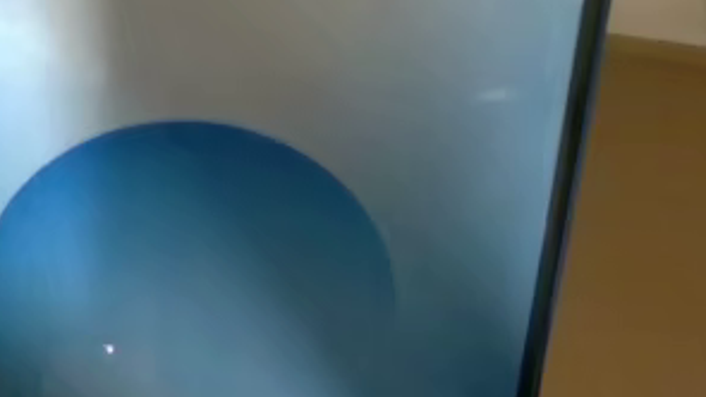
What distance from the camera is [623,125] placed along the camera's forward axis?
962mm

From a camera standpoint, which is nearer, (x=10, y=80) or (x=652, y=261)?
(x=10, y=80)

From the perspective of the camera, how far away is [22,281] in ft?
0.259

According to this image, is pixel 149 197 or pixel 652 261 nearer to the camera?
pixel 149 197

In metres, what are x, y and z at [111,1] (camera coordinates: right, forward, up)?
(-0.023, 0.070, 0.019)

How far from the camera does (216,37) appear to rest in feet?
0.239

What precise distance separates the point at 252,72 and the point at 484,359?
0.041m

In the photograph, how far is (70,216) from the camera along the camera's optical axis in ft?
0.255

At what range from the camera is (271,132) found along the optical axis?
7.7 centimetres

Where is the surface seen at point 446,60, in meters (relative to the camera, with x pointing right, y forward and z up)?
(0.008, 0.077, 0.013)

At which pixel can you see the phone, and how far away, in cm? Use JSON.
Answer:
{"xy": [187, 192], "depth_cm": 7.9}

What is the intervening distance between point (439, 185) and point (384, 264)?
0.034 feet

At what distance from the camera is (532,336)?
0.294ft

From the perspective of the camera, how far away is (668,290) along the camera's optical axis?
2.934 ft

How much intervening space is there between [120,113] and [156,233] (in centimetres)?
1.3

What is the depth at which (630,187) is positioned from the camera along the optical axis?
94.1 cm

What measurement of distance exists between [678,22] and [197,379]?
920 mm
